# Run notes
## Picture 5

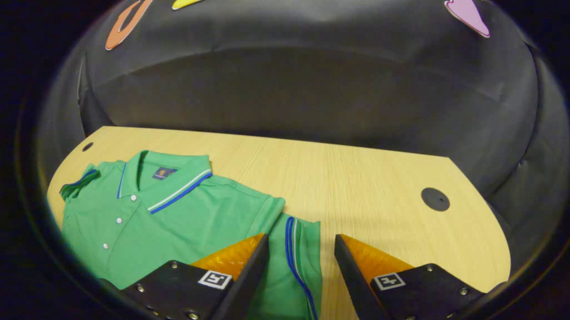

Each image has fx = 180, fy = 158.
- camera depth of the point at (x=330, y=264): 13.4 centimetres.
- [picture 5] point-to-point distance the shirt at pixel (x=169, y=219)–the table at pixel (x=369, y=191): 24.9 centimetres.
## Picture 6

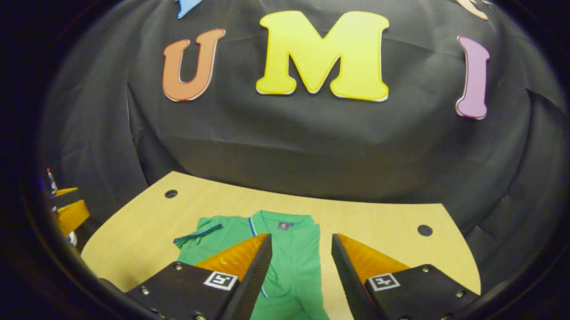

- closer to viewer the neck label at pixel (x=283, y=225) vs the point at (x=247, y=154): The neck label at pixel (x=283, y=225).
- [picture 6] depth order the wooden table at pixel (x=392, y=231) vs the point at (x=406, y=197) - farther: The point at (x=406, y=197).
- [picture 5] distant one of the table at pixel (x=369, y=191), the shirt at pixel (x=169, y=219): The table.
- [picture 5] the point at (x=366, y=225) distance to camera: 16.5 centimetres.
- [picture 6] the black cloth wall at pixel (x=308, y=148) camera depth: 49.2 centimetres.
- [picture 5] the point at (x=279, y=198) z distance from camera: 19.8 centimetres.
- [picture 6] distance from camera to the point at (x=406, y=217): 42.9 centimetres.
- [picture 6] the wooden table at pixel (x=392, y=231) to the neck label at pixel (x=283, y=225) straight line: 30.4 centimetres.
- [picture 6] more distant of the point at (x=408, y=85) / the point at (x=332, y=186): The point at (x=332, y=186).
